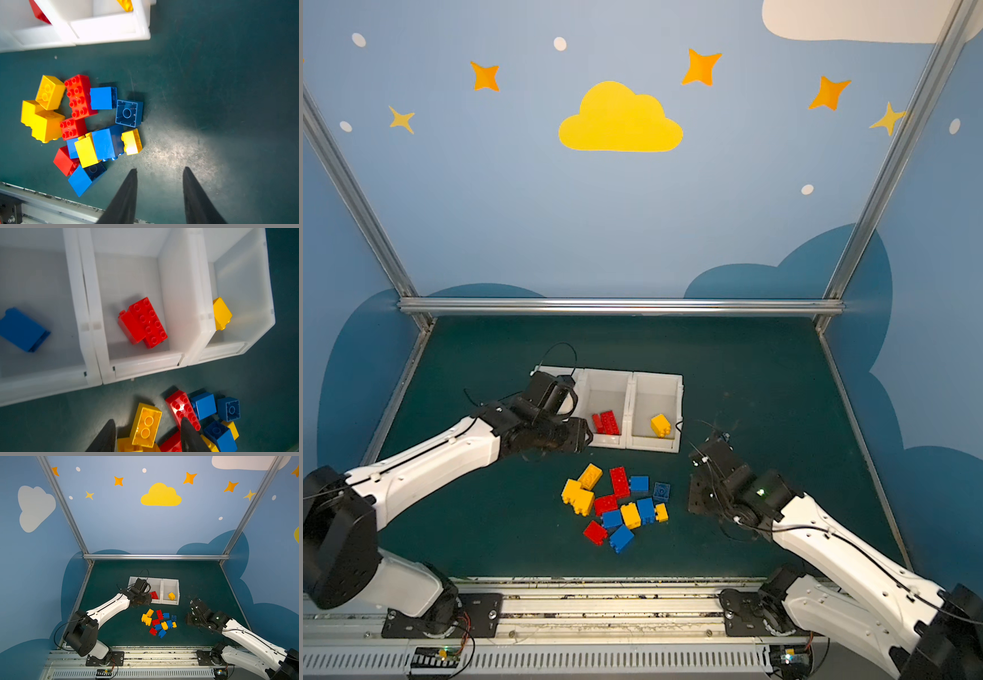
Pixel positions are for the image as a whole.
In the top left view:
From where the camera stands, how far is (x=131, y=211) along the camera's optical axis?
84 mm

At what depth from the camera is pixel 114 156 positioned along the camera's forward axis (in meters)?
0.180

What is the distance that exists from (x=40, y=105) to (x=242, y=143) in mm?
322

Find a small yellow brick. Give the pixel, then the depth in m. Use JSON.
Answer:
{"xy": [132, 142], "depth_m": 0.187}

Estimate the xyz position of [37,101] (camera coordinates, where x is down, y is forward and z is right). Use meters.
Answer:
(-0.018, 0.238, -0.201)

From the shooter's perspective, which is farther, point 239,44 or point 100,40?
point 100,40

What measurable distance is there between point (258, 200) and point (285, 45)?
0.569 ft

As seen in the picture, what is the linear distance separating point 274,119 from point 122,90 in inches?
8.00

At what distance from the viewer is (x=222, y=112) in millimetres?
156

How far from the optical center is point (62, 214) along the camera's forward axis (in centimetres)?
27.5

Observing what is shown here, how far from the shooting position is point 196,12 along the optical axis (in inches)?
6.05

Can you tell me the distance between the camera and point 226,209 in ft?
0.545

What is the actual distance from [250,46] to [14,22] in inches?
13.92

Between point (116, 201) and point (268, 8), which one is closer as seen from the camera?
point (116, 201)

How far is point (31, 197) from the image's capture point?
0.980 feet

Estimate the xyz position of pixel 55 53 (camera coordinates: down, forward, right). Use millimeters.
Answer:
(-105, 244, -178)

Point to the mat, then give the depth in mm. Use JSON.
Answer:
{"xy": [249, 97], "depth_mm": 144}

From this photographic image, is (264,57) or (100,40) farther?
(100,40)

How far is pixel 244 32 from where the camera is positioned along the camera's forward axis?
13.9 centimetres
